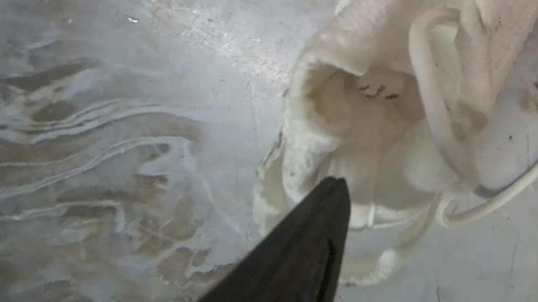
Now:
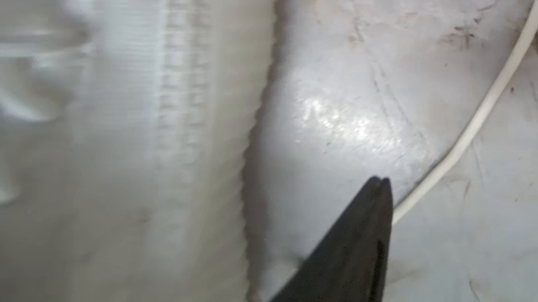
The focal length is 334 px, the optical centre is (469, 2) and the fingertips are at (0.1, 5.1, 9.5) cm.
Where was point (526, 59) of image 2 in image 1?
[528, 115]
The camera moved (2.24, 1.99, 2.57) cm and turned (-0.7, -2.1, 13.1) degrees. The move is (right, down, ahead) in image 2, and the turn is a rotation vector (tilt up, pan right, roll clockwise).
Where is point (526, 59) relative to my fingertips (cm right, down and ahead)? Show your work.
In image 1: (528, 115)
Lens distortion: small
Without the rotation = (528, 115) rotated by (0.7, 2.1, -13.1) degrees = (564, 94)
Parallax in x = 564 - 526 = 38 px
Pixels from centre = 564 - 469 = 95 px
Depth = (focal length × move right - pixels from centre × move ahead) / parallax = (334 × 2.24 - 95 × 2.57) / 38 = (748.16 - 244.15) / 38 = 504.01 / 38 = 13.3 cm
Right of the camera ≈ 2.3 cm
Down from the camera ≈ 2.1 cm
Offset = (right, down, depth) - fingertips = (2.3, 2.1, 13.3) - (0.1, 5.1, 9.5) = (2.2, -3.0, 3.8) cm
If I closed now, would that point be between the fingertips? no
